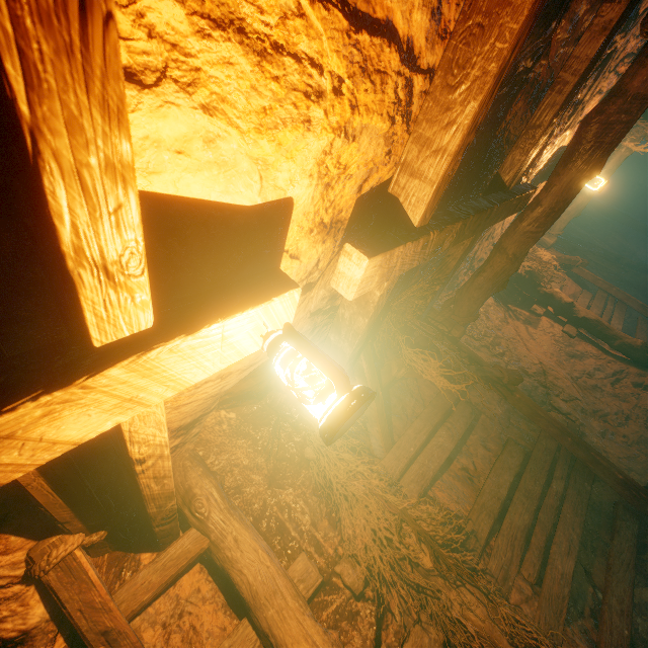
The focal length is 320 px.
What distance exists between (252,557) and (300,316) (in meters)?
1.77

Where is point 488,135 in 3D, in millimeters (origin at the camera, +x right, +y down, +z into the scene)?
(1549, -1778, 3051)

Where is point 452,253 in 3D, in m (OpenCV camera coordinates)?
(1.48, -0.81, 3.74)

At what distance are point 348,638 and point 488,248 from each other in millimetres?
6893

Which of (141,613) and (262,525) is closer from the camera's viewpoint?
(141,613)

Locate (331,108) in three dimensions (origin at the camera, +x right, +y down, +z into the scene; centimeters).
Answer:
(3, -84, 127)

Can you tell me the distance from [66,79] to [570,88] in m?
3.52

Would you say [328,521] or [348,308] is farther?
[328,521]

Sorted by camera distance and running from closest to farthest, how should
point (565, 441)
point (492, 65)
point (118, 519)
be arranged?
point (492, 65), point (118, 519), point (565, 441)

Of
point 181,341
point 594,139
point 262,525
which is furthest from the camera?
point 594,139

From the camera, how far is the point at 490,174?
3562mm

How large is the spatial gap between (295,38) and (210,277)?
0.92 m

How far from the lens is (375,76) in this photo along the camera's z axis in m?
1.33

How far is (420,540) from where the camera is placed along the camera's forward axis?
267 cm

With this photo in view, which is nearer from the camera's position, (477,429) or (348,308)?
(348,308)

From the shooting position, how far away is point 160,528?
6.85 feet

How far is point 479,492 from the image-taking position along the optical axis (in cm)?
358

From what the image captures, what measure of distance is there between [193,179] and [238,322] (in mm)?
515

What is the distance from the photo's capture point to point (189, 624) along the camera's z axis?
2322 mm

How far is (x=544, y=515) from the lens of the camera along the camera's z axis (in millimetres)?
3541

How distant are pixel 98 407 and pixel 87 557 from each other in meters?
1.61

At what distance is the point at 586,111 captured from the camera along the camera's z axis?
525 centimetres

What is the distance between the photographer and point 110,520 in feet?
6.15
